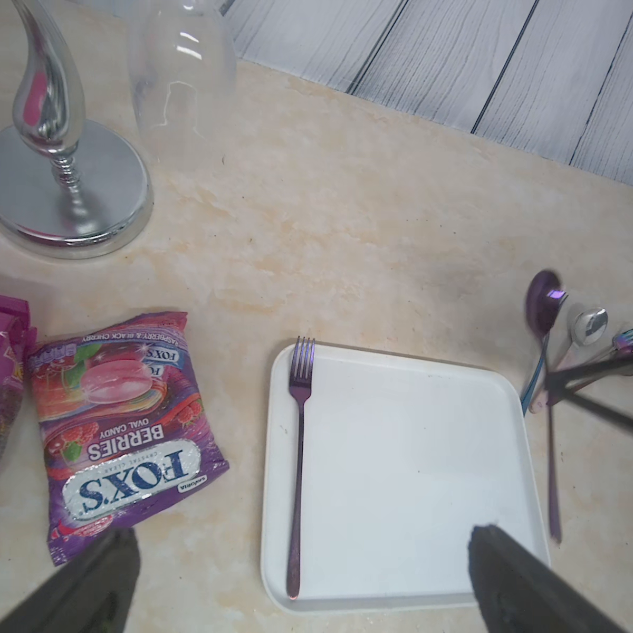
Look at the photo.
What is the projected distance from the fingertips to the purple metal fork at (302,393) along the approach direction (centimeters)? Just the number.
21.9
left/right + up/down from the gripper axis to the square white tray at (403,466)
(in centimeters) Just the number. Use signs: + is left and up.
(-11.3, -18.3)
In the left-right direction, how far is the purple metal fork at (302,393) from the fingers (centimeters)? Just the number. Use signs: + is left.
-1.3
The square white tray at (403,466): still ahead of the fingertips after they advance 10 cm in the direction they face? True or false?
True
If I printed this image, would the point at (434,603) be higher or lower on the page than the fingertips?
Lower
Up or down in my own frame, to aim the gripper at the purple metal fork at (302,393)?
down
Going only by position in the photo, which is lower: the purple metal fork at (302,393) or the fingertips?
The fingertips
